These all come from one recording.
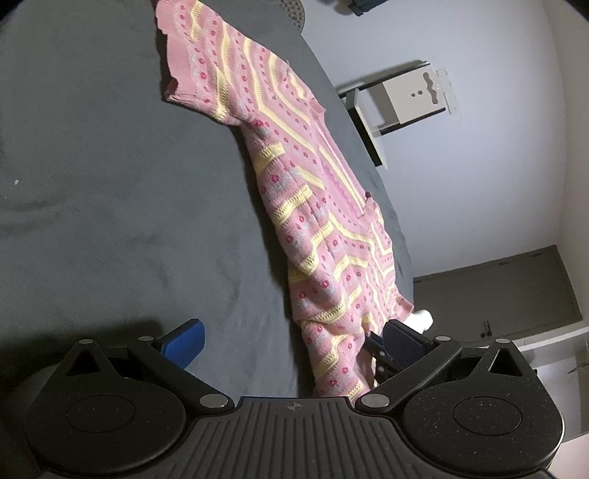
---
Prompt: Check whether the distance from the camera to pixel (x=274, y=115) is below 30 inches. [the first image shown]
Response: yes

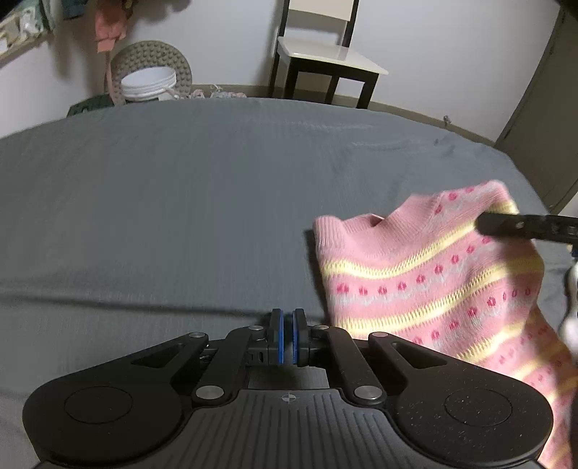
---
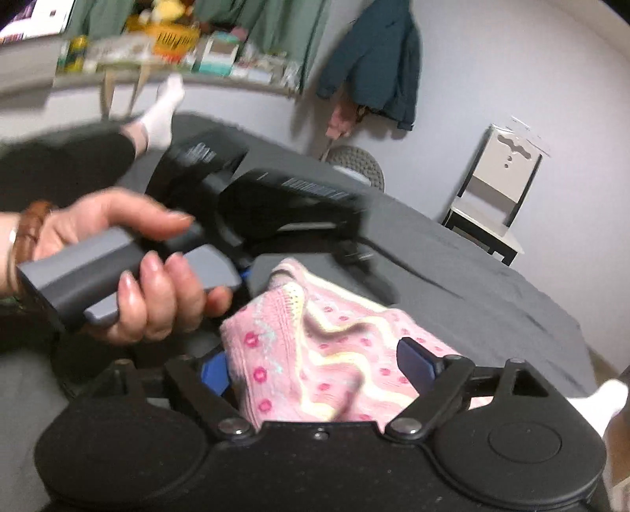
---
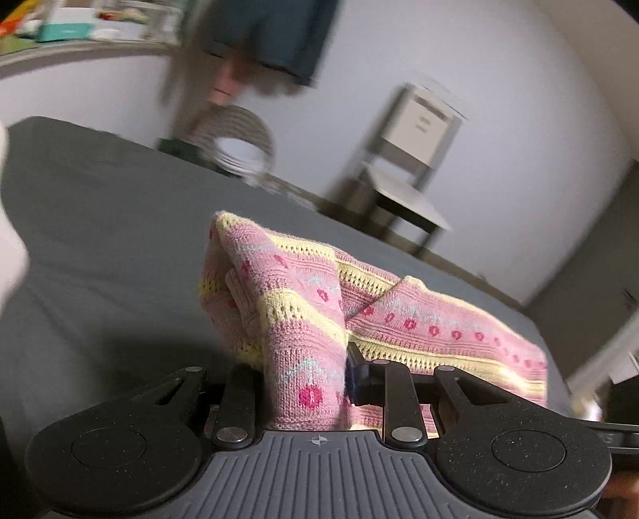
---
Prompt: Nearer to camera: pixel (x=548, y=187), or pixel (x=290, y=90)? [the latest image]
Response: pixel (x=290, y=90)

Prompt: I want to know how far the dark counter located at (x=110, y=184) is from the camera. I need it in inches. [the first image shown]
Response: 5.4 inches

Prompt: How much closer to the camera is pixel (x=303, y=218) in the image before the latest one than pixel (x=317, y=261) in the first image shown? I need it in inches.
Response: 4.3 inches

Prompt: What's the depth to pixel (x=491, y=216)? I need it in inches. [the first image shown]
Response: 77.8 inches

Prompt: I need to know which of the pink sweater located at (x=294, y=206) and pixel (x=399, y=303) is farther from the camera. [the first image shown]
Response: pixel (x=399, y=303)

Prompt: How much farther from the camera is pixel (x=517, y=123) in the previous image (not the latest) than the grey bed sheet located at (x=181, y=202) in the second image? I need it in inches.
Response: 41.5 inches

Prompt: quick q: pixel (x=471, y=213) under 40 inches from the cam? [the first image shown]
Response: no

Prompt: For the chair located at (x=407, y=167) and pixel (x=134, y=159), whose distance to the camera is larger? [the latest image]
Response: the chair located at (x=407, y=167)

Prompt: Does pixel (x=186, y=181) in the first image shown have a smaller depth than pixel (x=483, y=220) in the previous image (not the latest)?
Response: yes

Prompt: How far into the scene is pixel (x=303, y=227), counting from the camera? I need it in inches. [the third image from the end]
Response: 8.8 inches

